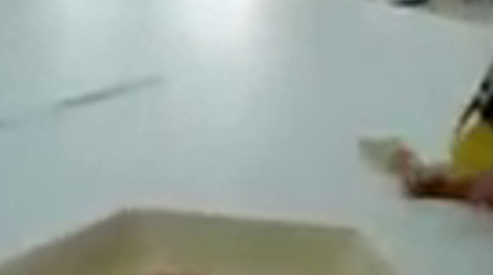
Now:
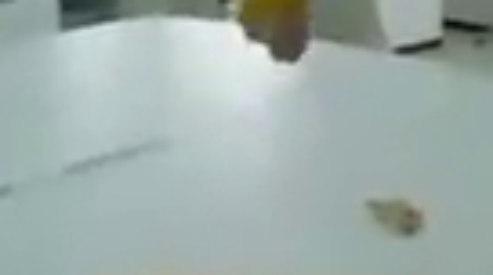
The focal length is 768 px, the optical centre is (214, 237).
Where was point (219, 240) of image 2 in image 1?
[210, 176]
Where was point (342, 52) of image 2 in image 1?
out of view
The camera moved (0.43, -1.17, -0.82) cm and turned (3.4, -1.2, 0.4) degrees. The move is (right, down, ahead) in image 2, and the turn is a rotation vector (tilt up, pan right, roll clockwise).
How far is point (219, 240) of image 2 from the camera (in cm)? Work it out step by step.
Match in image 1: (210, 176)
Lens distortion: small
Without the rotation = (210, 176) rotated by (-3.4, 1.2, -0.4) degrees = (226, 222)
Disparity in y = 222 - 240 = -18 px
Pixels from centre = 222 - 237 = -15 px
Depth = (focal length × move down - pixels from centre × move ahead) / disparity = (768 × (-1.17) - (-15) × (-0.82)) / (-18) = (-898.56 - 12.3) / (-18) = -910.86 / (-18) = 50.6 cm
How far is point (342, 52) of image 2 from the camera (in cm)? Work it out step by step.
Match in image 1: out of view, so can't triangulate
Depth by eye ≈ 104.6 cm
